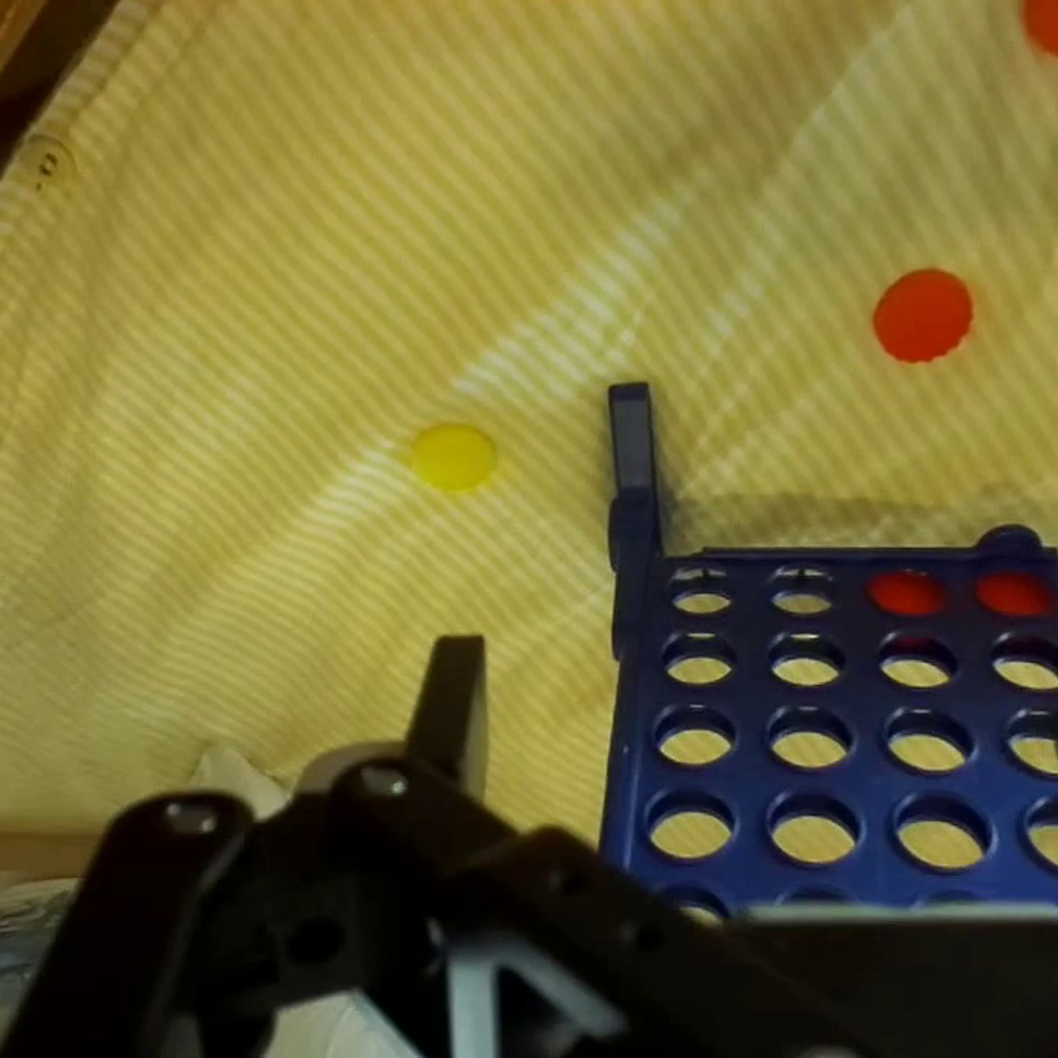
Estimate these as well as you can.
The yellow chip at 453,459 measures 1.3 in across.
